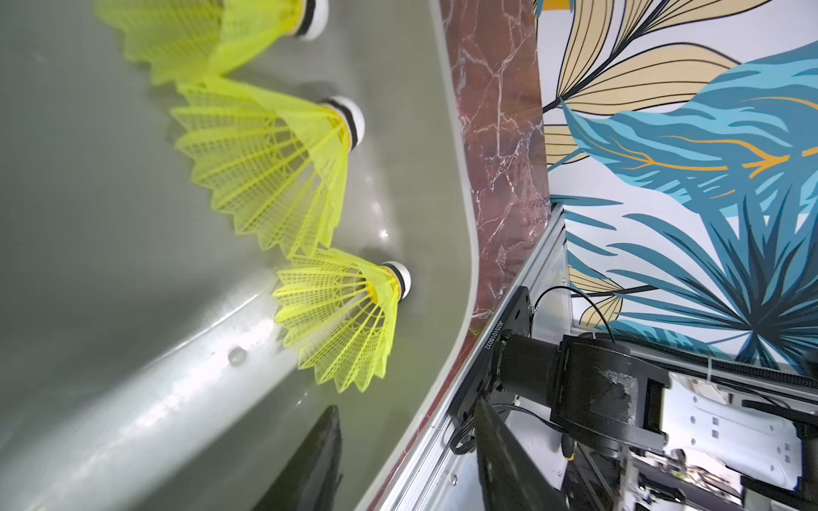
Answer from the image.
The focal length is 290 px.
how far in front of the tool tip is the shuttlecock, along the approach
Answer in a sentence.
Along where the gripper points, the separation between its tips and the shuttlecock is 7.5 cm.
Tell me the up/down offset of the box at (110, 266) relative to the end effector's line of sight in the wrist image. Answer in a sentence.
In the eye-in-hand camera, the up/down gap between the gripper's aim and the box is 3.9 cm up.
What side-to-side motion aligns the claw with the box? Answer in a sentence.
Relative to the jaws, the side-to-side position of the box is 10.5 cm left.
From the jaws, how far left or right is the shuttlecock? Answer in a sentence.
The left/right gap between the gripper fingers and the shuttlecock measures 3.7 cm left.
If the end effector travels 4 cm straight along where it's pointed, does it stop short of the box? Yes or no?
No.
